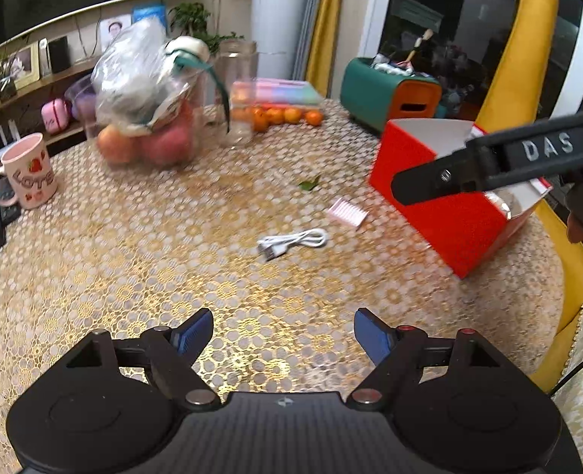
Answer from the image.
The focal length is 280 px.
Q: From where this photo was taken, how far away is the point at (261, 40)?
A: 136.4 cm
B: 193.5 cm
A: A
Q: what is distance of the point at (189, 340) to the camera
A: 10.4 cm
B: 7.2 cm
A: A
Q: i need the depth for the point at (446, 94)
A: 215.8 cm
B: 99.9 cm
A: A
Q: In the actual world, the point at (261, 40) is how far from the point at (66, 257)?
A: 161.4 cm
B: 343.3 cm
A: A
Q: Tell me how far into the scene the point at (66, 257) sits, measured from the camera.
A: 36.8 cm
B: 26.1 cm
C: 73.3 cm
D: 52.0 cm
A: B
Q: Give me the range from the camera to the point at (158, 197).
A: 34.7 cm
B: 20.6 cm
A: A
Q: How far is the point at (311, 382) from where the picture was taken?
A: 21.5 cm
B: 13.5 cm
A: A
